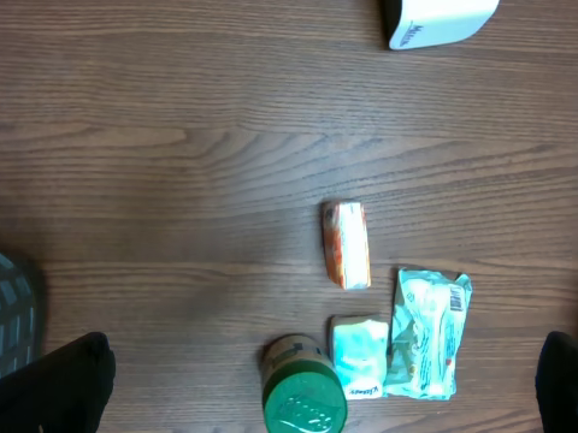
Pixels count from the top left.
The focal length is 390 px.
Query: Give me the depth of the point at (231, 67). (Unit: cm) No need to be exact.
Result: Roughly 36 cm.
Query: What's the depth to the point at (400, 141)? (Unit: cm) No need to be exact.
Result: Roughly 38 cm.
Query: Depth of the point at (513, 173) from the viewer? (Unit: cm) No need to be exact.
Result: Roughly 39 cm.
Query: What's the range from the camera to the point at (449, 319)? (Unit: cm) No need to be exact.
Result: Roughly 36 cm.
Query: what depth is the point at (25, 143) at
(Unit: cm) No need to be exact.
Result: Roughly 35 cm.
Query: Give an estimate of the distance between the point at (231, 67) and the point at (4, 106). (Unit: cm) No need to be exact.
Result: Roughly 20 cm.
